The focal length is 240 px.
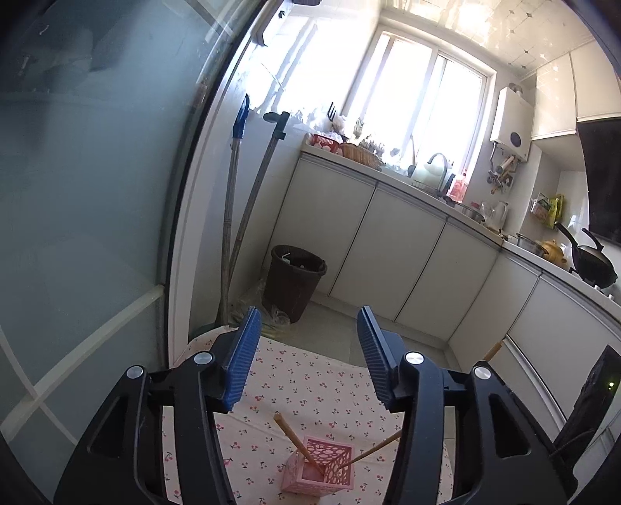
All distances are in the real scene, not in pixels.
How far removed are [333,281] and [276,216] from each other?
44.7 cm

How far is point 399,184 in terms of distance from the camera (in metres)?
1.06

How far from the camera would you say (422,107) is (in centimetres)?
147.9

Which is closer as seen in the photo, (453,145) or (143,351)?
(143,351)

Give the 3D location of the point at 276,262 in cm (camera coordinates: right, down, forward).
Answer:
(-14.5, 3.8, 100.9)

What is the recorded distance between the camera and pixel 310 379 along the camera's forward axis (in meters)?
0.48

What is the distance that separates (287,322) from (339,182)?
2.257 ft

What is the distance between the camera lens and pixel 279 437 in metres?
0.33

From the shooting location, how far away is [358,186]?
43.55 inches

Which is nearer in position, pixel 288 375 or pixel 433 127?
pixel 288 375

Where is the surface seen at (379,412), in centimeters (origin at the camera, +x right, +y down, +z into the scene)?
(15.4, 35.7, 43.9)

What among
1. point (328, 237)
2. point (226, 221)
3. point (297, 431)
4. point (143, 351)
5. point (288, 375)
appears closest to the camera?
point (143, 351)

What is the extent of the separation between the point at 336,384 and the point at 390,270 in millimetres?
807

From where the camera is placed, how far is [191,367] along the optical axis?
0.223ft

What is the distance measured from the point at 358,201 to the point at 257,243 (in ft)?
1.71

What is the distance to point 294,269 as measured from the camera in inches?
37.76

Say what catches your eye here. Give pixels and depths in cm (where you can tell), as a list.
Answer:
- cherry-print cloth (311, 381): 48.0 cm
- pink holder (320, 468)

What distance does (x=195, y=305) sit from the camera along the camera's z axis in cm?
65.5
